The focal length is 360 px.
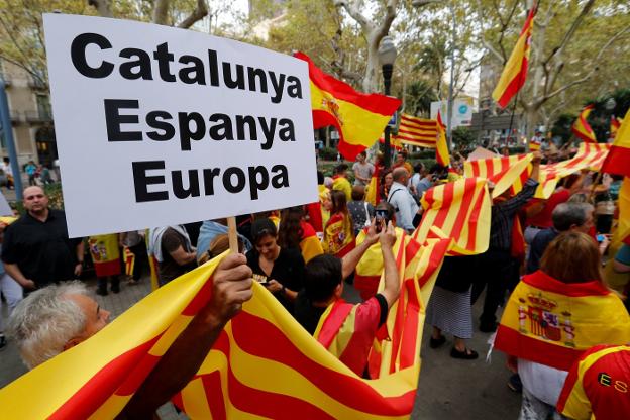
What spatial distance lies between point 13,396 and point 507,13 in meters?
18.8

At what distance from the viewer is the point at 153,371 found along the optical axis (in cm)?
136

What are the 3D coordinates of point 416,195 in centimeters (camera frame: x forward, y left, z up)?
(804, -224, 32)

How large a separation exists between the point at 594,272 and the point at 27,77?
44.9m

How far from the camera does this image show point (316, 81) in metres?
4.22

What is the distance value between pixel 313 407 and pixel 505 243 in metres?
3.39

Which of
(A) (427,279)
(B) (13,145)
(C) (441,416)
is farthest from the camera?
(B) (13,145)

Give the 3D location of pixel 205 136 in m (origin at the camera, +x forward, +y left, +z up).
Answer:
(1.46, 0.44, 0.29)

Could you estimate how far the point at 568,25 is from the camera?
15984mm

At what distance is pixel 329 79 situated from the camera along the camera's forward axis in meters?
4.72

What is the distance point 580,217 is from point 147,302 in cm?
347

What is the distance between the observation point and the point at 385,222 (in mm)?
2504

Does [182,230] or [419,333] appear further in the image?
[182,230]

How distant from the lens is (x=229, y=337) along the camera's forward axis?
1680mm

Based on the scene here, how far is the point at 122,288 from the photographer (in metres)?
6.45

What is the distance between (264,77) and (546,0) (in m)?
15.8

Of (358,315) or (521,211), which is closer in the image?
(358,315)

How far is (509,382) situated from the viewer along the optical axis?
3441mm

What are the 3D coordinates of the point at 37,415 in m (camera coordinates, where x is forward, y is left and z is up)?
(0.92, 0.70, -0.52)

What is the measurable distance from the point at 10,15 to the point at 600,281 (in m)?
18.0

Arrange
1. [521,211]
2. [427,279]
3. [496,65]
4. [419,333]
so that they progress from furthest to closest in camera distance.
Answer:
1. [496,65]
2. [521,211]
3. [427,279]
4. [419,333]

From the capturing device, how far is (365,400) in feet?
4.78

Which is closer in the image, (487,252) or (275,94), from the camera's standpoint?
(275,94)
